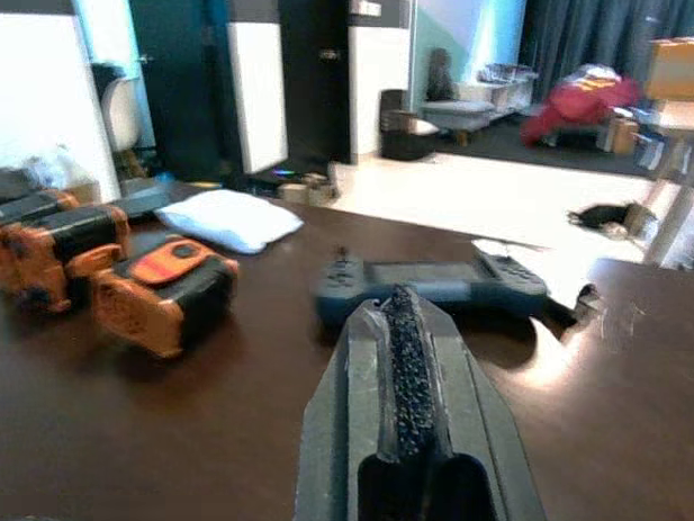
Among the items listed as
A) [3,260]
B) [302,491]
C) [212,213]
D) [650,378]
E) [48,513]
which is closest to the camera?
[302,491]

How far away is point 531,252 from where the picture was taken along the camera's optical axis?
497 millimetres

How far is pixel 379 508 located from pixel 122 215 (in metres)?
0.489

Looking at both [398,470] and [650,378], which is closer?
[398,470]

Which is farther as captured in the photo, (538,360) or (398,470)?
(538,360)

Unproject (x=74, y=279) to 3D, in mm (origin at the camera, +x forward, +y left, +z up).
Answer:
(437, 261, -18)

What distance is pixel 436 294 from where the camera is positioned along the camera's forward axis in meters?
0.394

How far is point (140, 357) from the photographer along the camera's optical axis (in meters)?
0.388

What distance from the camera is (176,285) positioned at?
378 millimetres

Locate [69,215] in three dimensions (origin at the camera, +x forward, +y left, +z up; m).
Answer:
(0.450, 0.275, 0.045)

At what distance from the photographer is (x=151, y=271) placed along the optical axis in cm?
37.3

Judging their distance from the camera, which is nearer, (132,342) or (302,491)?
(302,491)

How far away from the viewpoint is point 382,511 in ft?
0.233

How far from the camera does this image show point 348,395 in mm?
76

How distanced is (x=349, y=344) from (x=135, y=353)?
1.181 ft

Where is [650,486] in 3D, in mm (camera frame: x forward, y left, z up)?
(263, -174, -129)

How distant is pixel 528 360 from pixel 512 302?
4.9cm

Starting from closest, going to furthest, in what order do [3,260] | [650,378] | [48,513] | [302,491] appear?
[302,491], [48,513], [650,378], [3,260]

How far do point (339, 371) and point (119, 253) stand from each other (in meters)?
0.463

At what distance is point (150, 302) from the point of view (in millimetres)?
358

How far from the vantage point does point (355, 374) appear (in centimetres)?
7.9

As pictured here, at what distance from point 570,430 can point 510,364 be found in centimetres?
7.4
